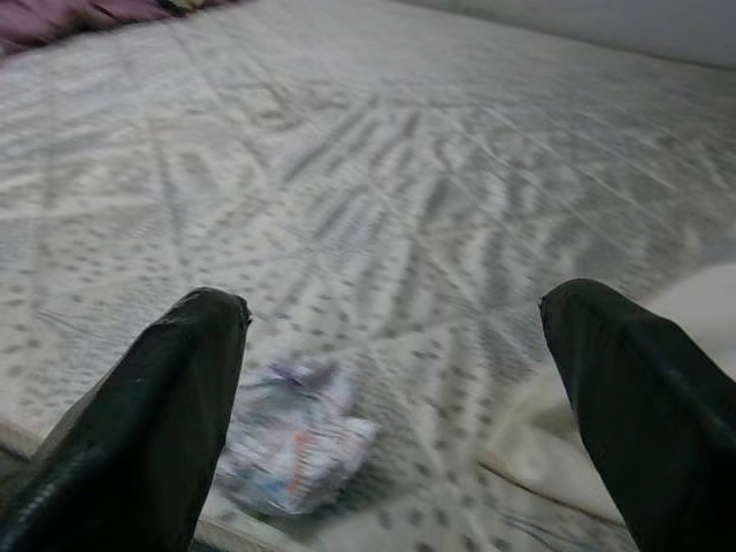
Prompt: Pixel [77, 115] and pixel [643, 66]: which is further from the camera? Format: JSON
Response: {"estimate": "pixel [643, 66]"}

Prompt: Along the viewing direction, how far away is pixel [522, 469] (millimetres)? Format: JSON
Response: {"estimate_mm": 248}

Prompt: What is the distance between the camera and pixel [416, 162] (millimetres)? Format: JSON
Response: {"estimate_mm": 522}

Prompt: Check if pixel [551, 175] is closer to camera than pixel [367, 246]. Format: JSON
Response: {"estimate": false}

